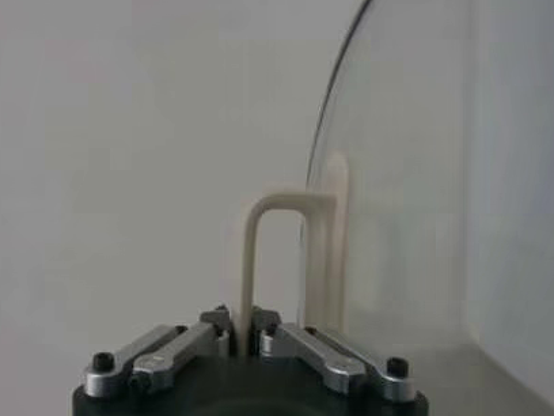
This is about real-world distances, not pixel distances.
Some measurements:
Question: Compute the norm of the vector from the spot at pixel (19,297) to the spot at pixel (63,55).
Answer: It's about 31.9 cm.

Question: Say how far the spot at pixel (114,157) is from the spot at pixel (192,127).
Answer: About 10.6 cm, straight-line.

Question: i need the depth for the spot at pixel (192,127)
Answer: The spot at pixel (192,127) sits about 54.9 cm away.

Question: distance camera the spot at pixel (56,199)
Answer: About 54.6 cm from the camera.

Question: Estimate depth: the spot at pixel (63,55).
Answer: About 53.6 cm.

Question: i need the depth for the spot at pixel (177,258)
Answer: The spot at pixel (177,258) sits about 55.6 cm away.

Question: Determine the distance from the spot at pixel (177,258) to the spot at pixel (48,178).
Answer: Straight line: 19.7 cm.

